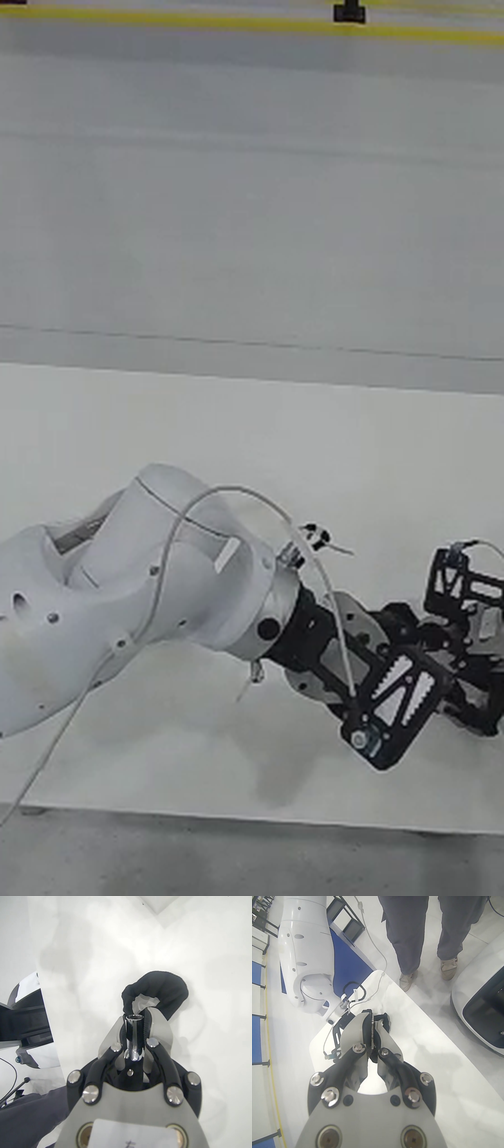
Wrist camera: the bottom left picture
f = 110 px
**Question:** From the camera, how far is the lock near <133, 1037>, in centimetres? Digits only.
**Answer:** 11.0

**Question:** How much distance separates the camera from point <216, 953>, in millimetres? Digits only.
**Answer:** 122

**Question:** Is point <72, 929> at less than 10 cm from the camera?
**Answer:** No

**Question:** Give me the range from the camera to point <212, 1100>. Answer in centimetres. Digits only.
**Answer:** 13.8

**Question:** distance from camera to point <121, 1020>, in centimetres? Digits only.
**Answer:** 11.6

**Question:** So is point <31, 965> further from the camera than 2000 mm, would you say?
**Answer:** No

